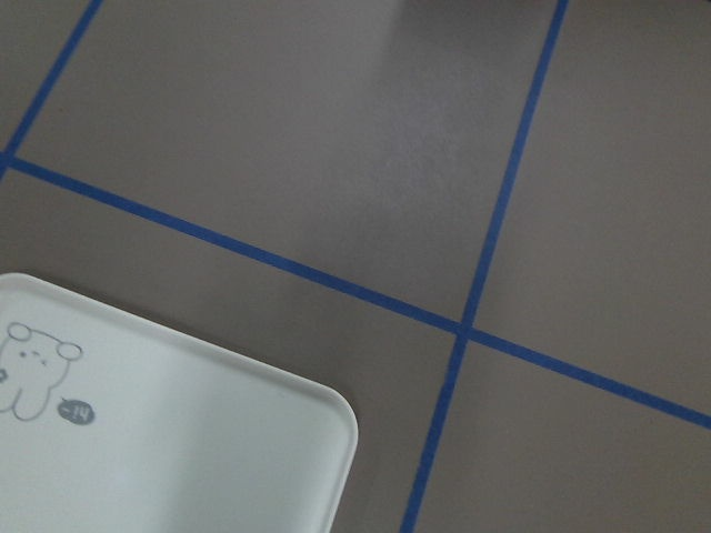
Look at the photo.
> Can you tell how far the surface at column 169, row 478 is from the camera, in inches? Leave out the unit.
14.9
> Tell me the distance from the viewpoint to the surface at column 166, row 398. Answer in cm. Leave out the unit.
39.2
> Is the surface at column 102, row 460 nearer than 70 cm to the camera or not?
yes
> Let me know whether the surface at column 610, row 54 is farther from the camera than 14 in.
yes
